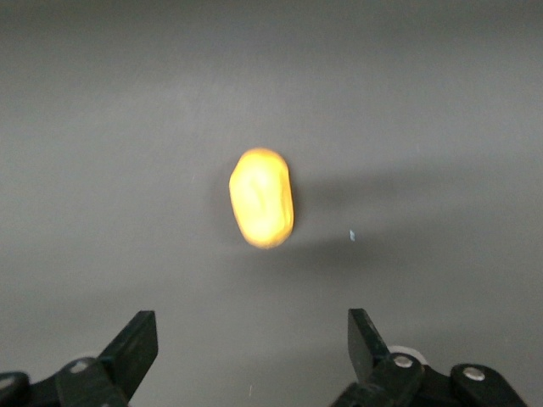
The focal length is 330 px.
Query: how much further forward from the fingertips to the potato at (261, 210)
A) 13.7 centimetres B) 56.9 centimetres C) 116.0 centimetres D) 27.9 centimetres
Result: A
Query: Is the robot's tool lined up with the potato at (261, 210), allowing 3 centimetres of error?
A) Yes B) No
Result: B
